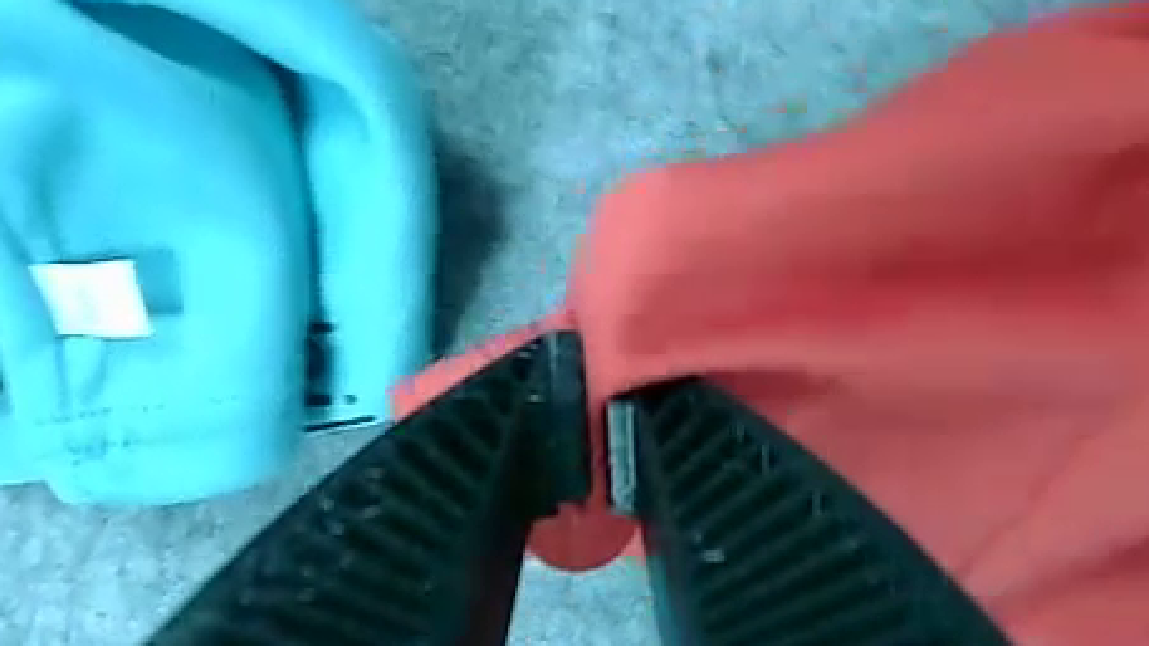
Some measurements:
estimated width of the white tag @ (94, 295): 16 mm.
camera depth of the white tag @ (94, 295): 201 mm.
